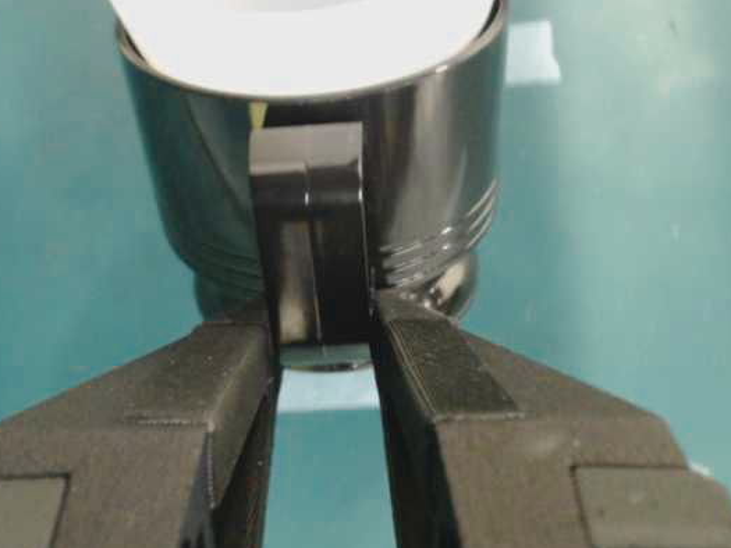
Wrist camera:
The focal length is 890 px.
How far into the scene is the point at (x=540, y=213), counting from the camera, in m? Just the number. 0.243
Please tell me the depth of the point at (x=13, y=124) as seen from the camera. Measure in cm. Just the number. 26.1
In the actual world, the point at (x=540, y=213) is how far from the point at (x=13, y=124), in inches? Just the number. 6.2
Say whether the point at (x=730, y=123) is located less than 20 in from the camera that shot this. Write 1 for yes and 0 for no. 1
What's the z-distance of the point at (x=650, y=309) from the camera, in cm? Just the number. 23.5
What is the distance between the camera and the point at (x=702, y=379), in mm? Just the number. 229
